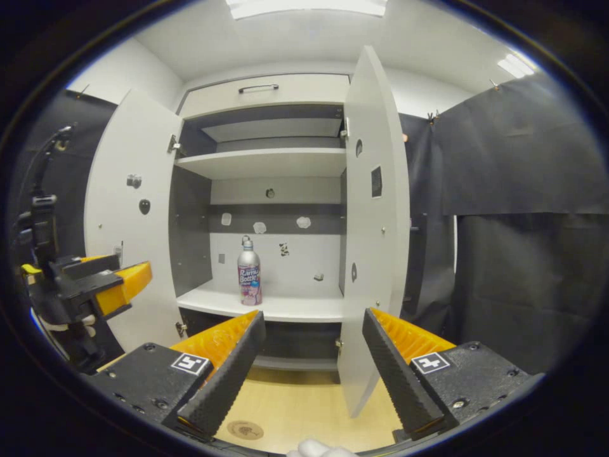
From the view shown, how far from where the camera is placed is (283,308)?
19.50 inches

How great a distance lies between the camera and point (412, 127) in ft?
3.061

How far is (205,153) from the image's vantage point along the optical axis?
61.2 cm

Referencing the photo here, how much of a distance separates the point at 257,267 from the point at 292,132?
1.818ft

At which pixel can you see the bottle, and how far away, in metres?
[249,279], 0.506 metres

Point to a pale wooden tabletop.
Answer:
[303, 412]

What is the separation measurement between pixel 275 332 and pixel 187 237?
49.1cm

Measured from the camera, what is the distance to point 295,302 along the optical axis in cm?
53.8

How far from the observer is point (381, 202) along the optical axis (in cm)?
23.2

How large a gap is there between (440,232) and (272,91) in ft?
3.440

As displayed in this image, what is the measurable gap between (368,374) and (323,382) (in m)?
0.415

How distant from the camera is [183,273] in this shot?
515mm

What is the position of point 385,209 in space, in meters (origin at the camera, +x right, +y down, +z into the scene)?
(0.092, -0.025, 0.218)

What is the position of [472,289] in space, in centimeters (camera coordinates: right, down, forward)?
(76.8, 31.3, 65.4)

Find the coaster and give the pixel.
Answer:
(245,430)

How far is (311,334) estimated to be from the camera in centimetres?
65.0

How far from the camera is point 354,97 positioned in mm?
327

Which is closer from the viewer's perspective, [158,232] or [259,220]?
[158,232]

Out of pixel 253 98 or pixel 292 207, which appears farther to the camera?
pixel 292 207
